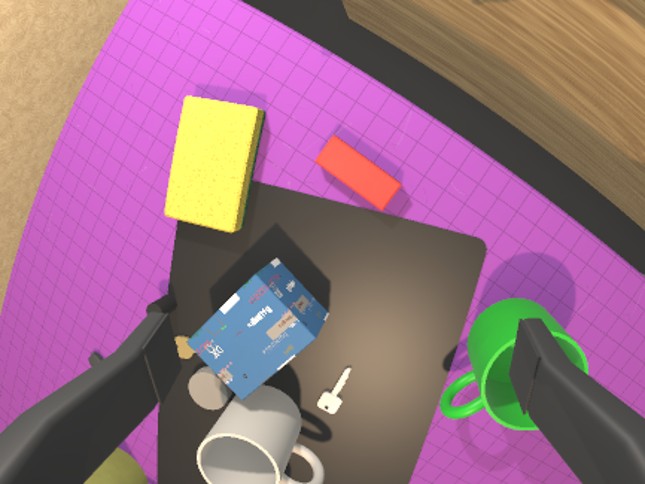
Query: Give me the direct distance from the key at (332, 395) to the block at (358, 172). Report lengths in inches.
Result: 8.1 inches.
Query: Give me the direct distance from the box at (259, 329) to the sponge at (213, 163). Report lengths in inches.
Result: 5.5 inches.
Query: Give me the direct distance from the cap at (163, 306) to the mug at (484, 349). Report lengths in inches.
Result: 11.0 inches.
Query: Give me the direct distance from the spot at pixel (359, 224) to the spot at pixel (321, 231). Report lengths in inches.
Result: 1.3 inches.
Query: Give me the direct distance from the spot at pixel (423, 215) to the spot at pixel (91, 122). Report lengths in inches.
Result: 13.2 inches.
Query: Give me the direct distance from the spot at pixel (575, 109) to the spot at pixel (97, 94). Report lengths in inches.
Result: 26.6 inches.
